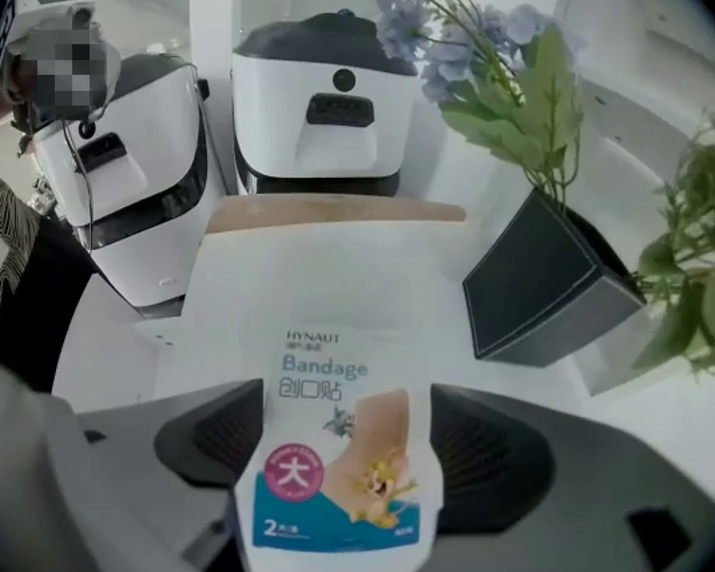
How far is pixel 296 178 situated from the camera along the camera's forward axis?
0.505 m

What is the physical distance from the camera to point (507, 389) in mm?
140

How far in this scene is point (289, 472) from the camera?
0.078 metres

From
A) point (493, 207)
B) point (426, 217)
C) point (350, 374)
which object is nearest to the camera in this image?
point (350, 374)

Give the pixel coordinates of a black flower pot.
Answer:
(539,290)

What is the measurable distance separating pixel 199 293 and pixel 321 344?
0.420 ft

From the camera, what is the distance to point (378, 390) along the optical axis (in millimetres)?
116

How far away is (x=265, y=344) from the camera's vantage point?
140mm

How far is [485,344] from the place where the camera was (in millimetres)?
145

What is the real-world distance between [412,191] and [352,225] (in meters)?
0.636

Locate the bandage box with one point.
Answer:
(336,483)

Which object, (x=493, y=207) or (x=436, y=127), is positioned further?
(x=436, y=127)

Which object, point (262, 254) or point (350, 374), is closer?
point (350, 374)

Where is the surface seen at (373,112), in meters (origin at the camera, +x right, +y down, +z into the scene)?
(0.044, -0.436, 0.419)

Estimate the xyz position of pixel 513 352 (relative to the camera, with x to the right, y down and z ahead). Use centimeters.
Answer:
(12.7, 5.3, 13.6)

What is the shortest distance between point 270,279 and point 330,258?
0.205 ft

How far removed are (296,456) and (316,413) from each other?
0.086ft

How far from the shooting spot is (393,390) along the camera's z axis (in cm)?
11.7

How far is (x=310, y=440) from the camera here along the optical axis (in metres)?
0.093
